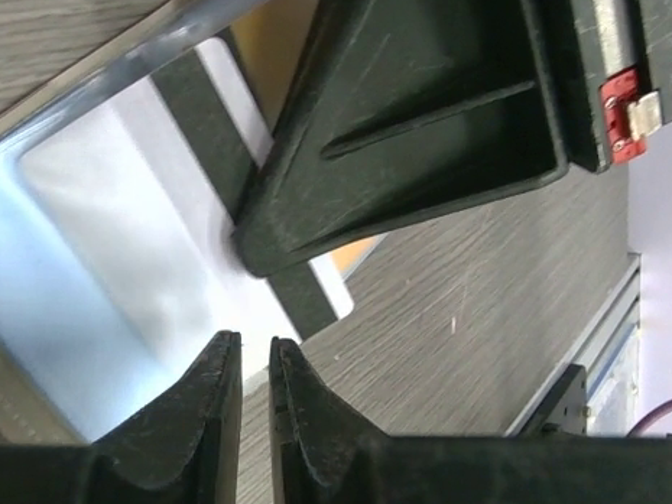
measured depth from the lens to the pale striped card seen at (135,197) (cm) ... 14
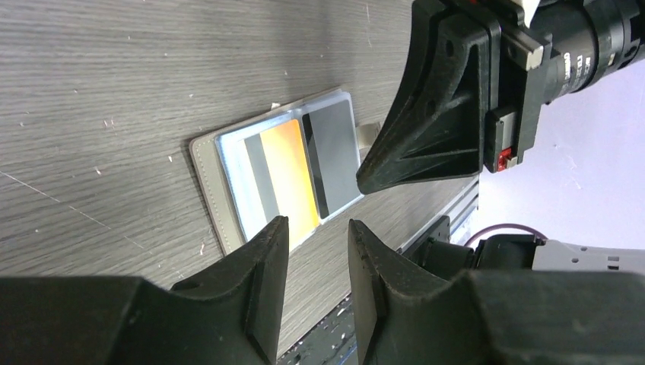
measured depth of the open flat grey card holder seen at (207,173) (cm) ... 19
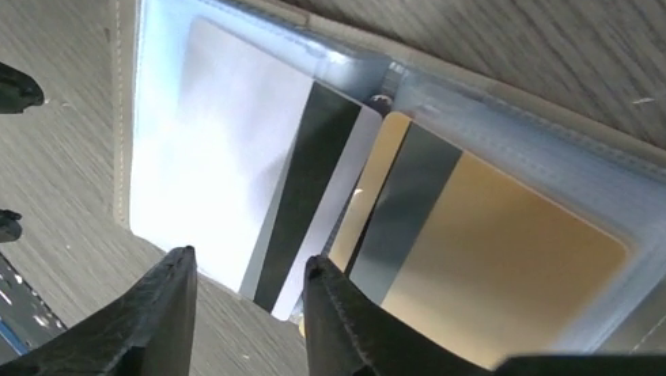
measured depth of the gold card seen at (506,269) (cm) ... 13
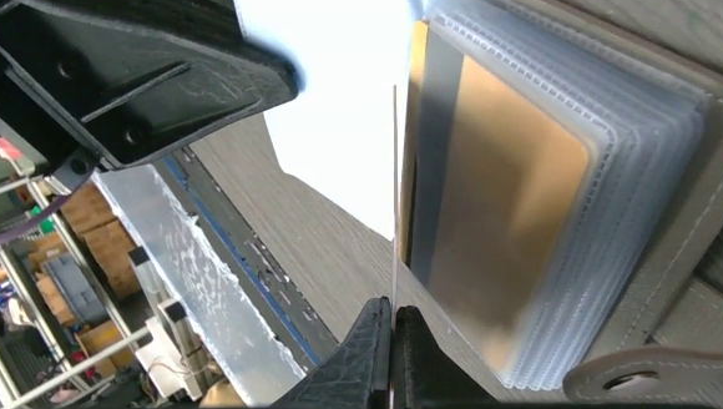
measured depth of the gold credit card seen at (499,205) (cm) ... 12
